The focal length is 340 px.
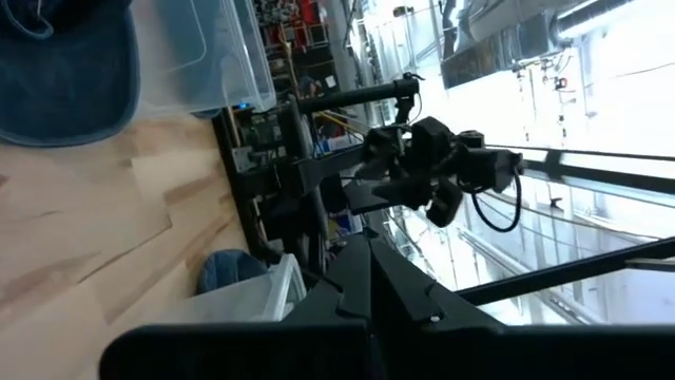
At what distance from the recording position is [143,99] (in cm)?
35.8

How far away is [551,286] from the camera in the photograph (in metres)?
0.80

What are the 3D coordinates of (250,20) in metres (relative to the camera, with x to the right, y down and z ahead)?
(-0.121, -0.232, 0.456)

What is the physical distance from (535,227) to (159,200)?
4502mm

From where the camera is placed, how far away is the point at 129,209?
1.106 ft

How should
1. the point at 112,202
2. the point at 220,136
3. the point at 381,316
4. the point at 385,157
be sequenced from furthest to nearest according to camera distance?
the point at 220,136
the point at 385,157
the point at 112,202
the point at 381,316

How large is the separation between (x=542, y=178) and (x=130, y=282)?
8.545 feet

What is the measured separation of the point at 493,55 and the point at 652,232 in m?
2.20

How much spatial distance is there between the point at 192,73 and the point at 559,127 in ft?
12.30

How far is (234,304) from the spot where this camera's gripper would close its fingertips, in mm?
221

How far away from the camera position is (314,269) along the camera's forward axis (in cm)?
106.5

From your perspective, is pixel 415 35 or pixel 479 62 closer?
pixel 479 62

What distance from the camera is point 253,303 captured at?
27.8 centimetres

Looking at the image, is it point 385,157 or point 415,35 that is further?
point 415,35

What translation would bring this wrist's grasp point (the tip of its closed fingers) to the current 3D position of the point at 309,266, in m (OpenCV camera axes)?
(-0.108, 0.212, 0.970)

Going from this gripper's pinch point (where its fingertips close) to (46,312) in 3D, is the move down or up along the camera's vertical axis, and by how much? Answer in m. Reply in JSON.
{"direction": "down", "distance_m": 0.060}

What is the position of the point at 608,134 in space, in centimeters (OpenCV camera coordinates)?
(229.0, -50.2, 288.9)

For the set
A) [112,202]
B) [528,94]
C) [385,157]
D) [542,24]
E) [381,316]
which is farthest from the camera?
[528,94]

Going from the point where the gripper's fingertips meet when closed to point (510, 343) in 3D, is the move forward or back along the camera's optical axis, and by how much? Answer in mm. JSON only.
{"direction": "back", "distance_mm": 73}

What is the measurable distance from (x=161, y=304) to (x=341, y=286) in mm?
352

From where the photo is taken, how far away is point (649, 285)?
9.584ft

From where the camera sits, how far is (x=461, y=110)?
435.5 cm

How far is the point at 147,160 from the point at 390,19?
5219 mm

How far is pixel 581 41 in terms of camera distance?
118.49 inches

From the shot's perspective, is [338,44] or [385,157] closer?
[385,157]

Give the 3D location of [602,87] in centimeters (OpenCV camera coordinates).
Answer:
(225.1, -91.1, 289.6)

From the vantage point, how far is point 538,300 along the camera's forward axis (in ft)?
12.95
